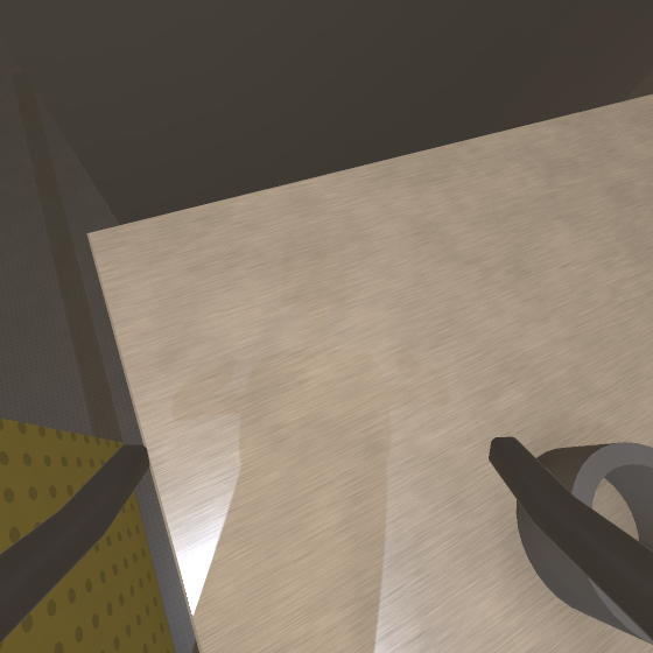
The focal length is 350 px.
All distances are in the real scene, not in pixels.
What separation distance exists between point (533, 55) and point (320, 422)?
2.161ft

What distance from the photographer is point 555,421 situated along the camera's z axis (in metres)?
0.27

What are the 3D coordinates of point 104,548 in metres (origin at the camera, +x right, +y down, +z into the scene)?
(-0.409, 0.409, 0.651)

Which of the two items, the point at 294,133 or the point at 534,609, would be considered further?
the point at 294,133

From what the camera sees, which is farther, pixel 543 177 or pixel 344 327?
pixel 543 177

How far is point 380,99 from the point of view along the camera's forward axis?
0.50m

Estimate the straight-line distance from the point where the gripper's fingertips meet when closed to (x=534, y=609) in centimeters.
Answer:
21.6

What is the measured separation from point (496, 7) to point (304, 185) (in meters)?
0.38

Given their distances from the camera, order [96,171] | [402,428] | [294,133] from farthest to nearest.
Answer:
[294,133] > [96,171] > [402,428]

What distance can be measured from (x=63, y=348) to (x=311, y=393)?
3.397 feet

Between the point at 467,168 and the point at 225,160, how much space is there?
0.31 meters

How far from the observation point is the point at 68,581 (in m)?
0.52

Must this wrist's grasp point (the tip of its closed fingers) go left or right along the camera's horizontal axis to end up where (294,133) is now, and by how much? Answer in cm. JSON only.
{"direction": "left", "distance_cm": 4.2}

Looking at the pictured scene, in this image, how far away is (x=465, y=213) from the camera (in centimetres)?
33.4

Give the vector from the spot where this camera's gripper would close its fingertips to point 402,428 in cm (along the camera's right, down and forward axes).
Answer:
(5.6, 3.2, 13.9)

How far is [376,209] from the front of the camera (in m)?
0.32

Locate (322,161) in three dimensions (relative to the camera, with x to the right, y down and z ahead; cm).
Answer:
(-0.6, -26.0, 55.6)

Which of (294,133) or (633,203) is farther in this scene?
(294,133)

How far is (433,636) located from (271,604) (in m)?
0.10

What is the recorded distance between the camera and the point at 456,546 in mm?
225

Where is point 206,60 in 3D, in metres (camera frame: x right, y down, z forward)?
(-0.122, -0.272, 0.361)

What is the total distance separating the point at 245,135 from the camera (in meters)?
0.46

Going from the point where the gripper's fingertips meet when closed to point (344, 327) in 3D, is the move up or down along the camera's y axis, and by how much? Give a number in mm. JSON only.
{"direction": "up", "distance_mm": 39}

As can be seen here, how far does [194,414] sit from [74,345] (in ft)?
3.23

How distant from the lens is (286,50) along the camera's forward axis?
1.265 ft

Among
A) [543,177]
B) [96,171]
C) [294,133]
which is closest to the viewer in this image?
[543,177]

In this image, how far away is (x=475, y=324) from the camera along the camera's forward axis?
0.29 m
